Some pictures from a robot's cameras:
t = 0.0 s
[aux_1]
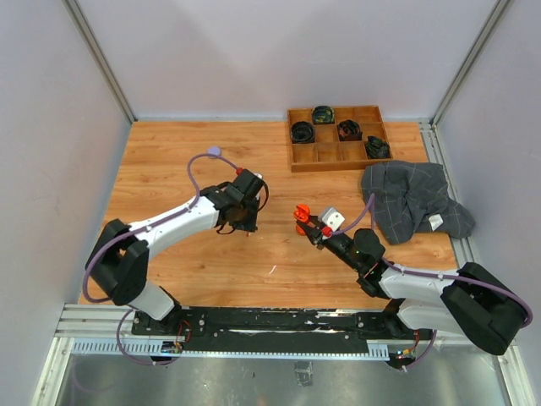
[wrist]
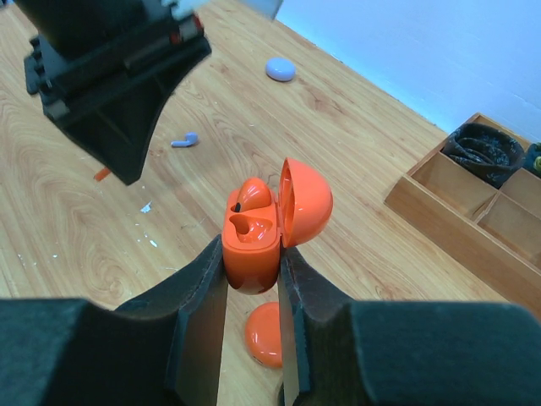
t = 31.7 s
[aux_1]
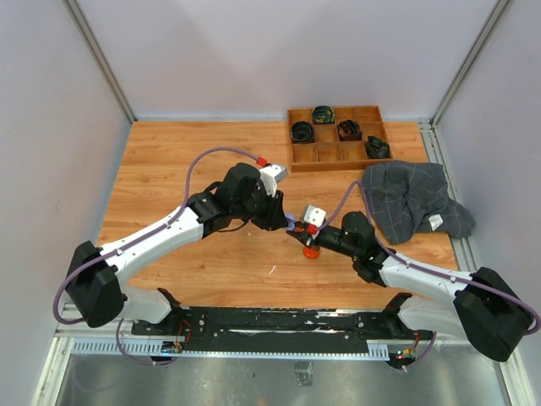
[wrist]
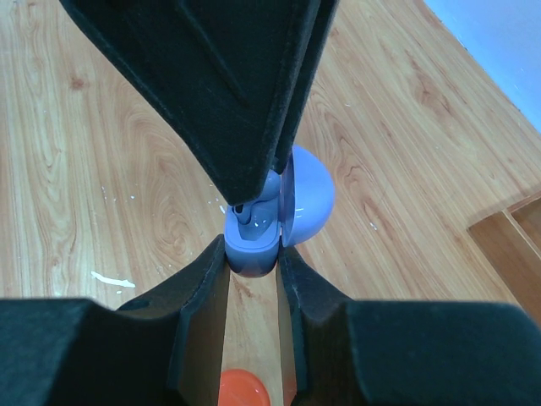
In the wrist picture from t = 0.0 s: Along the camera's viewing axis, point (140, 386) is 52 millimeters out.
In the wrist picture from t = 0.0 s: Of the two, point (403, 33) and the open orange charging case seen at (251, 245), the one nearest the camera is the open orange charging case seen at (251, 245).
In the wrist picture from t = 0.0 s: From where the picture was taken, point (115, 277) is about 272 millimeters away.
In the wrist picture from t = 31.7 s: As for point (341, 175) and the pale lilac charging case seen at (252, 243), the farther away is point (341, 175).
